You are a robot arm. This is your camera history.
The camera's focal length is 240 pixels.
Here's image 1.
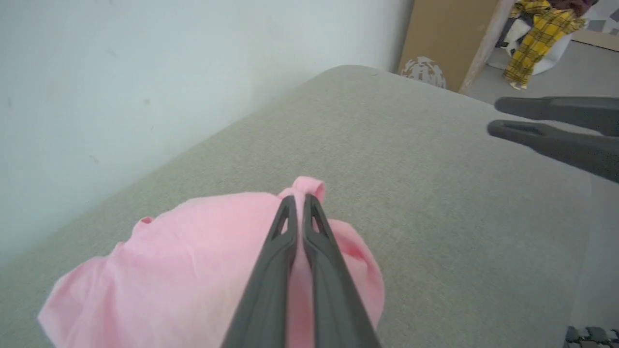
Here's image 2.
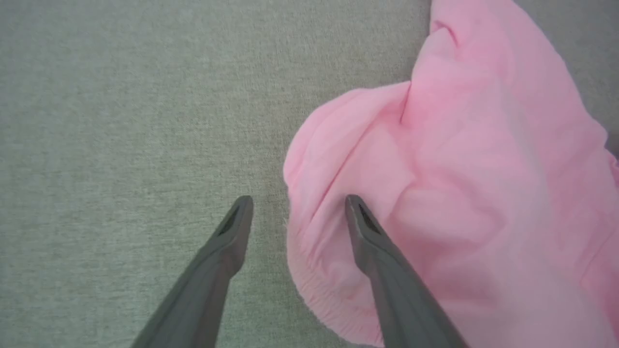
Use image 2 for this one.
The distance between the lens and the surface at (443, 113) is 12.3 centimetres.
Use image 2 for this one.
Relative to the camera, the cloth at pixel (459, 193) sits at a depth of 10.9 centimetres.
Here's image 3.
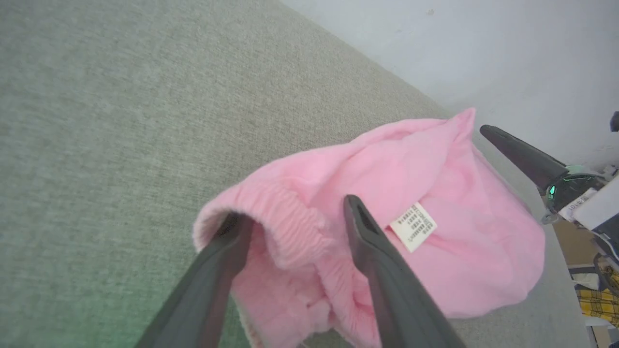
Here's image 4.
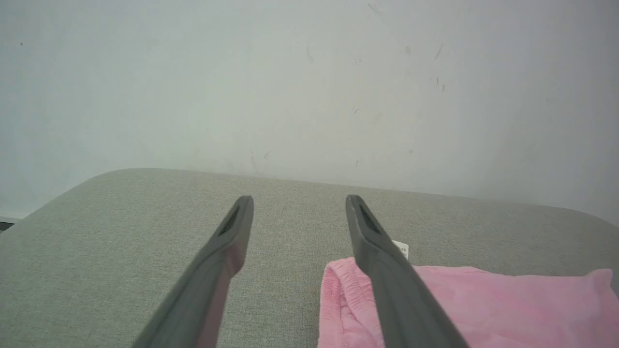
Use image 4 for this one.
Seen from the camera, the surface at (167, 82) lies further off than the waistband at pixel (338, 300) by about 32.5 centimetres.
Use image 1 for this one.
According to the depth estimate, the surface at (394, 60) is 104.3 centimetres from the camera.
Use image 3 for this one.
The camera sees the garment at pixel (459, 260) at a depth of 13.4 centimetres.
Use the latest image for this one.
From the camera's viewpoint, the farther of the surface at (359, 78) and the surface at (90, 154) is the surface at (90, 154).
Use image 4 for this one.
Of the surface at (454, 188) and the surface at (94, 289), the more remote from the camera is the surface at (454, 188).
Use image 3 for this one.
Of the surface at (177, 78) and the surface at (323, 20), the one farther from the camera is the surface at (323, 20).
